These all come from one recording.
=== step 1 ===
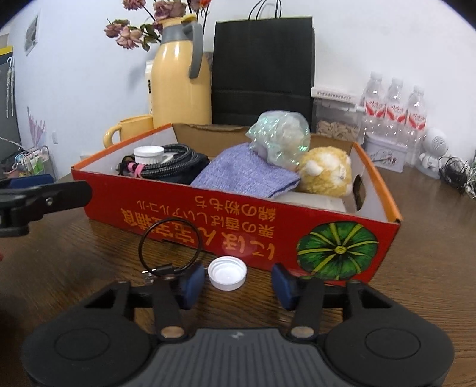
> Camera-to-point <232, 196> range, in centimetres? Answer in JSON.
{"result_cm": 14.7}
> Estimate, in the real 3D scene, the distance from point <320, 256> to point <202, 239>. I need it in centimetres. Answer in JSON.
{"result_cm": 9.5}
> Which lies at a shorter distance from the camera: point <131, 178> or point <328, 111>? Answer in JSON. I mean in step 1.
{"result": "point <131, 178>"}
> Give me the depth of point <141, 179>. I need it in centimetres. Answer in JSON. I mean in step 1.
{"result_cm": 16.7}
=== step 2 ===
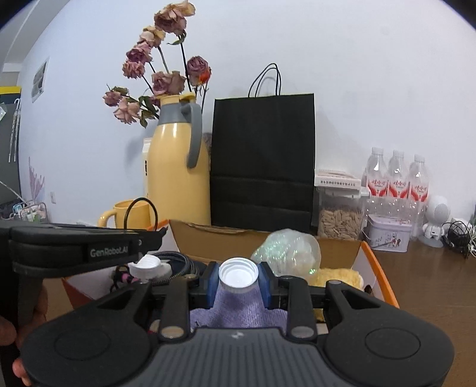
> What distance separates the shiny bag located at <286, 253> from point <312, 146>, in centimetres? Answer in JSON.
{"result_cm": 32.3}
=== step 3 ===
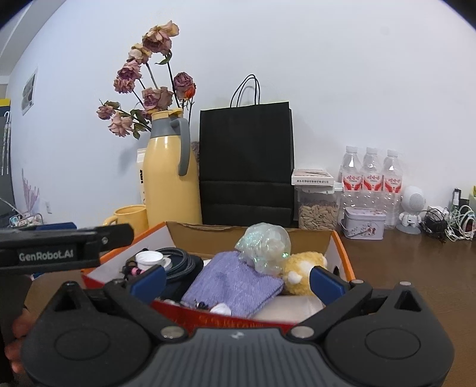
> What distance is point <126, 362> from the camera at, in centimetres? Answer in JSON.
{"result_cm": 4.0}
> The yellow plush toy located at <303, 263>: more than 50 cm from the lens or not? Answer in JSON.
{"result": false}
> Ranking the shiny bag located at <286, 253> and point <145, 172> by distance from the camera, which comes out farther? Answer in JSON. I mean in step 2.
{"result": "point <145, 172>"}
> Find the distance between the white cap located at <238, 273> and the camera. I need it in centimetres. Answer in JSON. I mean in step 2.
{"result_cm": 14.1}
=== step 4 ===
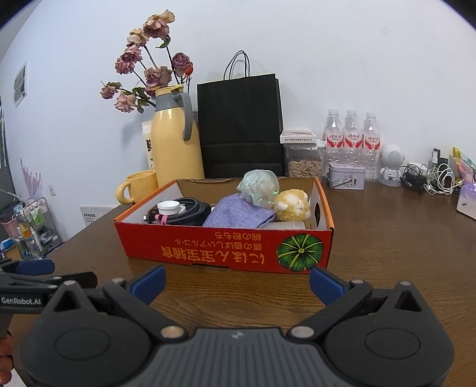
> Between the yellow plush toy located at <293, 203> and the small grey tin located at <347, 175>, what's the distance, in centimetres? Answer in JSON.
{"result_cm": 33.7}
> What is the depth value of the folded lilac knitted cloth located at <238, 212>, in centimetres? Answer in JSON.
{"result_cm": 34.5}
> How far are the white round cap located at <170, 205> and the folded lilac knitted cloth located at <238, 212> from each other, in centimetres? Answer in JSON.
{"result_cm": 12.7}
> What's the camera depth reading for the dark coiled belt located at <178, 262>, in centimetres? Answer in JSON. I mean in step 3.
{"result_cm": 32.7}
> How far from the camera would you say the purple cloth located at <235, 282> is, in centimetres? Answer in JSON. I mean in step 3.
{"result_cm": 24.8}
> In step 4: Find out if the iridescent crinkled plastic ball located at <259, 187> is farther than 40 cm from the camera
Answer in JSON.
{"result": false}
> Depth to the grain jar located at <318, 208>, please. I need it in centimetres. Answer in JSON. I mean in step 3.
{"result_cm": 51.0}
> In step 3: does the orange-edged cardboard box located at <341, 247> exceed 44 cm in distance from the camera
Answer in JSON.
{"result": false}
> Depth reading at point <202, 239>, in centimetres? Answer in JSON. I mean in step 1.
{"result_cm": 18.3}
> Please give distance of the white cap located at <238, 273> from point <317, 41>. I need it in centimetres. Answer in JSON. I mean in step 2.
{"result_cm": 64.3}
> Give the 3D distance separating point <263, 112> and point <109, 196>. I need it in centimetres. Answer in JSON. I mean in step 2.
{"result_cm": 78.2}
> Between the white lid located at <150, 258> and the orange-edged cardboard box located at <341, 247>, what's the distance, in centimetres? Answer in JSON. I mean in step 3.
{"result_cm": 27.5}
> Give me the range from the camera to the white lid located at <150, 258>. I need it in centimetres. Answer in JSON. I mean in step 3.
{"result_cm": 29.7}
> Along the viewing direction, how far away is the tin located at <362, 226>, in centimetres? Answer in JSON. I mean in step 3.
{"result_cm": 47.5}
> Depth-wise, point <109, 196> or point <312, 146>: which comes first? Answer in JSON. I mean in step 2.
{"result": "point <312, 146>"}
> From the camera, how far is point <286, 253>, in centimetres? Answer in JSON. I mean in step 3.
{"result_cm": 26.5}
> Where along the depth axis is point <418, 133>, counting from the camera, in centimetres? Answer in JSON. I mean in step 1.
{"result_cm": 39.8}
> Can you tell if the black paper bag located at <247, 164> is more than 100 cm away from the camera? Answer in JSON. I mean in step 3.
{"result": false}
